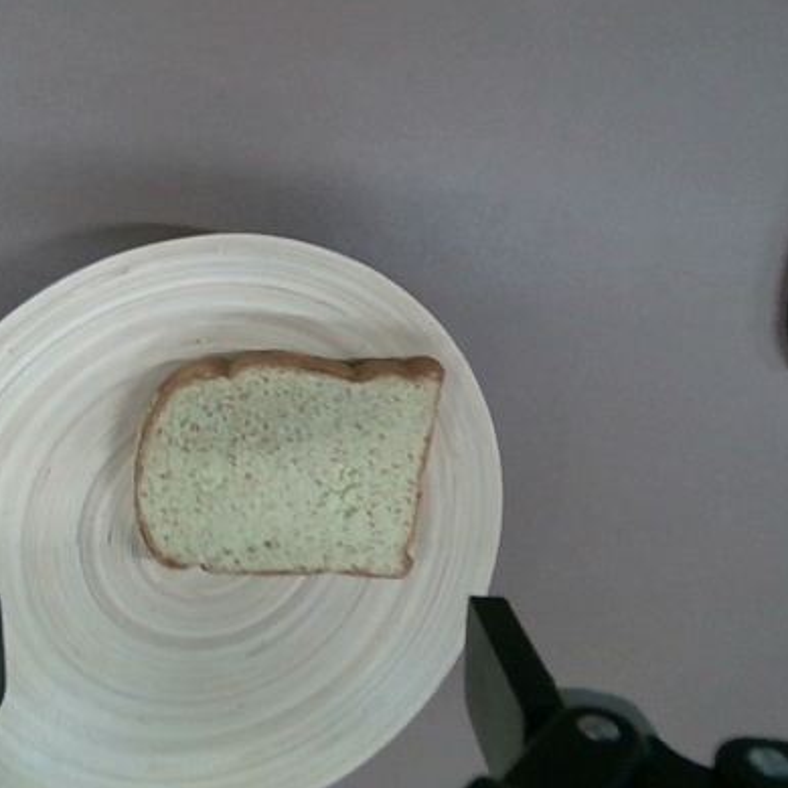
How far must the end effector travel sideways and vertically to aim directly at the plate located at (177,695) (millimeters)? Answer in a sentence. Move 46 mm left and 141 mm down.
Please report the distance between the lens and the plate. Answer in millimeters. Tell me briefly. 407 mm from the camera.
